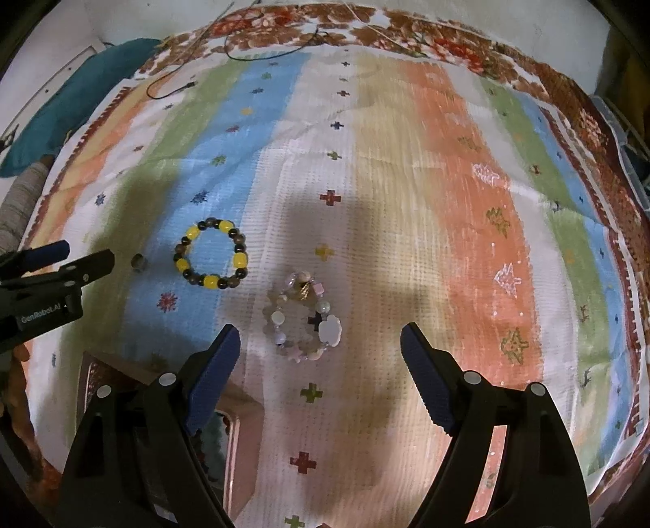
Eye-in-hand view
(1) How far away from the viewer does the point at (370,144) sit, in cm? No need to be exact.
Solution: About 26 cm
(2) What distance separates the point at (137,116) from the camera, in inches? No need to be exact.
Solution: About 13 in
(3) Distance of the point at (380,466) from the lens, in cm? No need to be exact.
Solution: About 14 cm
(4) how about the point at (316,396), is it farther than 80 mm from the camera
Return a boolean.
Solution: True
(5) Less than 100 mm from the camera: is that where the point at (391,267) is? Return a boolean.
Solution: False
